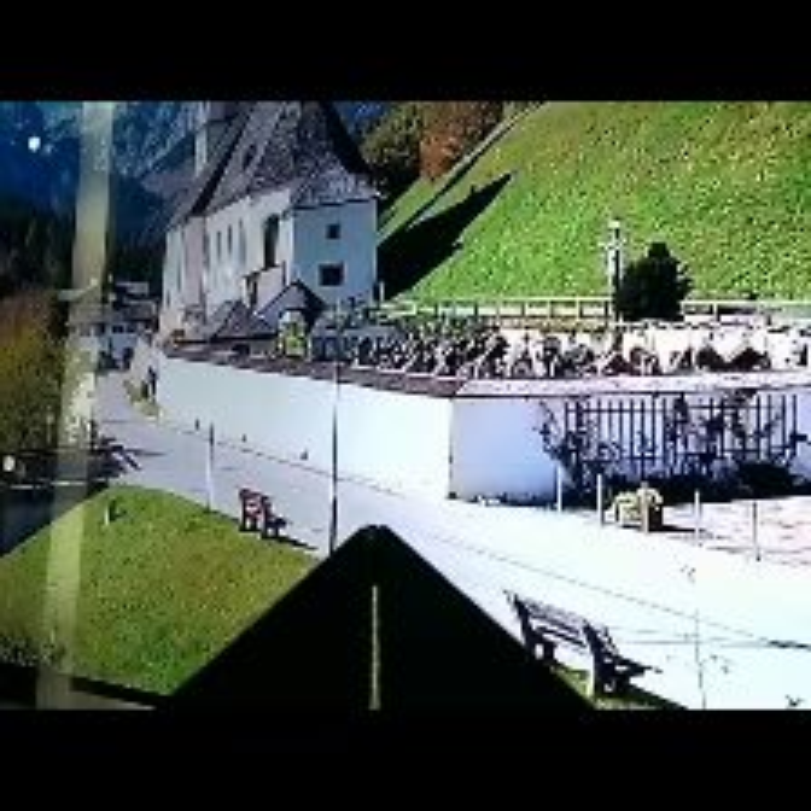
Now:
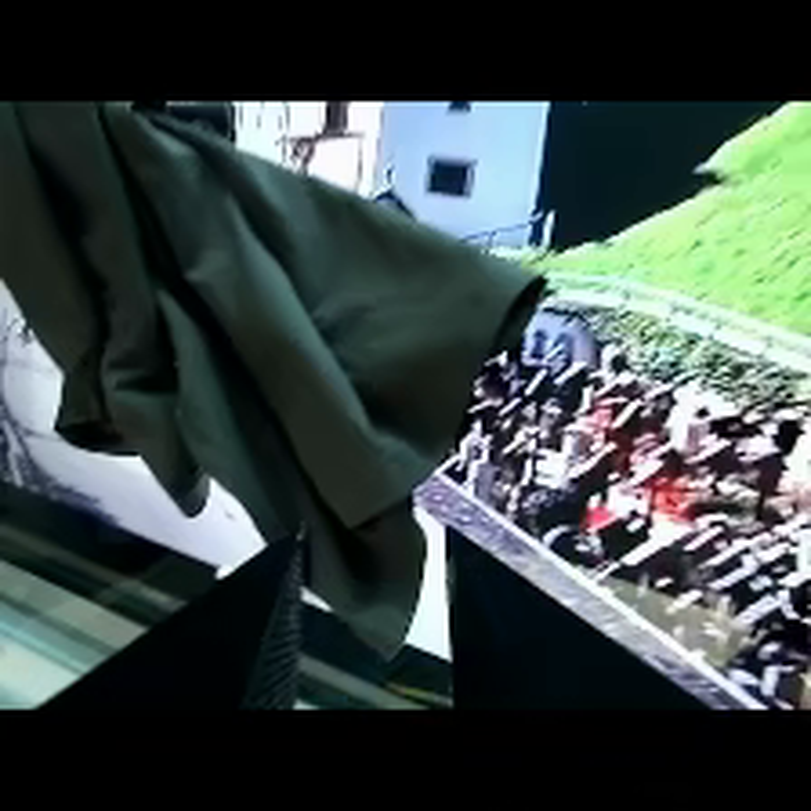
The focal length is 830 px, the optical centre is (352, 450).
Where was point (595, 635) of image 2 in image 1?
on the gripper
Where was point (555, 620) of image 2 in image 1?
on the gripper
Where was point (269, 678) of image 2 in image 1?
on the gripper
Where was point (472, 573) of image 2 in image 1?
on the gripper
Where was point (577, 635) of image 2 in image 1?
on the gripper
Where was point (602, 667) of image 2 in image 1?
on the gripper
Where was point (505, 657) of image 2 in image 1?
on the gripper
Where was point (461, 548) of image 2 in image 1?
on the gripper
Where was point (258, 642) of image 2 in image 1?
on the gripper
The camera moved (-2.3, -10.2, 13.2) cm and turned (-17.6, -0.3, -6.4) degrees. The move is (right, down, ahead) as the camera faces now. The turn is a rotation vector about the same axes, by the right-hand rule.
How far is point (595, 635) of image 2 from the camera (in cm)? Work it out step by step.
Match in image 1: it moves with the camera, so can't triangulate
Depth ≈ 11.9 cm
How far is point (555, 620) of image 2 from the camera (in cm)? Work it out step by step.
Match in image 1: it moves with the camera, so can't triangulate
Depth ≈ 12.3 cm
